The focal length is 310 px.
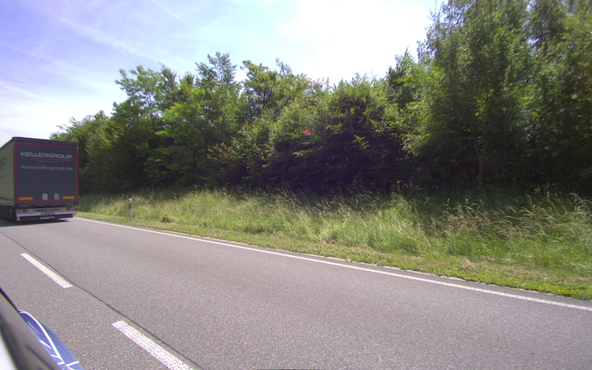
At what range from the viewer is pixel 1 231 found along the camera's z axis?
12.3 m

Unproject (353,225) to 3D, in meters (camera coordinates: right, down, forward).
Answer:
(1.87, 1.23, 9.25)

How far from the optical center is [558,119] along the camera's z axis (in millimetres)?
10336

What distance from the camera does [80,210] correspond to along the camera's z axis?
47.3 ft

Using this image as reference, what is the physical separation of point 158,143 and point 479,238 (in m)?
27.3

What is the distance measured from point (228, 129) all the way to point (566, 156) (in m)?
21.6

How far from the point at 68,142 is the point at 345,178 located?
42.4 feet

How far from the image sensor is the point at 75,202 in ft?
46.3

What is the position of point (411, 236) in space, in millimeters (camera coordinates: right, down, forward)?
(2913, 1237, 7486)

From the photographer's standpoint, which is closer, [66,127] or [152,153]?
[152,153]

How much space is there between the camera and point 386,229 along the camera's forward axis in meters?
8.71

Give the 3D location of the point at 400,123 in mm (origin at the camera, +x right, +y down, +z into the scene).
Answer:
(4678, -2517, 13214)

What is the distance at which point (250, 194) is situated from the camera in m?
17.2

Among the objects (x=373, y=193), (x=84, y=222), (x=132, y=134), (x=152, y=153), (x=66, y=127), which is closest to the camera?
(x=373, y=193)

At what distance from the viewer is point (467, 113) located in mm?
11608

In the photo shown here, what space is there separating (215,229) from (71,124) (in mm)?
47260

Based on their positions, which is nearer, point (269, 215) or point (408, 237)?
point (408, 237)

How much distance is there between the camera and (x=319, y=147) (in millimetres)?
14249

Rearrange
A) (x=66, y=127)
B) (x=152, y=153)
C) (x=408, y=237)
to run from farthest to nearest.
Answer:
(x=66, y=127) > (x=152, y=153) > (x=408, y=237)

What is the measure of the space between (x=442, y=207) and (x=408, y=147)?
273 centimetres

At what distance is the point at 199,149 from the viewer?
1145 inches

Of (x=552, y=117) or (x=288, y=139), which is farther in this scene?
(x=288, y=139)

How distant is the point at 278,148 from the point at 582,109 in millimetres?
13443
